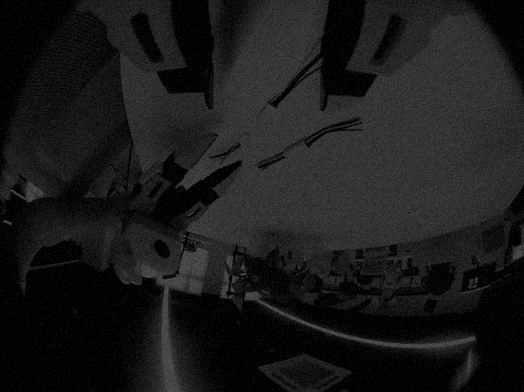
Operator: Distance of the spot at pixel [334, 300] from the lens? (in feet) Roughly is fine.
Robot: Close to 14 feet.
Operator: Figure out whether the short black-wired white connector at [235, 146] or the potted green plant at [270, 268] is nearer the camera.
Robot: The short black-wired white connector is nearer.
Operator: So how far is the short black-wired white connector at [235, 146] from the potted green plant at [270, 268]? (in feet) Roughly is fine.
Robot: The distance is about 2 feet.
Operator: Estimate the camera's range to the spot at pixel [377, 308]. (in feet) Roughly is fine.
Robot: Roughly 11 feet from the viewpoint.
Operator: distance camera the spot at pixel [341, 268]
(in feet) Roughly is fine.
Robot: I'd say 7 feet.
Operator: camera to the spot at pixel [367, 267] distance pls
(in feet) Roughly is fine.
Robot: It's 7 feet away.
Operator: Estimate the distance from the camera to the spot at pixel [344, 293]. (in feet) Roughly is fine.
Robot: About 11 feet from the camera.
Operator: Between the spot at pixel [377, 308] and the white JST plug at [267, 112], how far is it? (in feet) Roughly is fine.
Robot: Around 19 feet.
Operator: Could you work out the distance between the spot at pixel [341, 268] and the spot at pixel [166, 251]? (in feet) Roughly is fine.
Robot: Somewhere around 8 feet.
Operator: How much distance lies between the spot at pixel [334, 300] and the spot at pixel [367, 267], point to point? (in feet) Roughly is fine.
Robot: I'd say 10 feet.
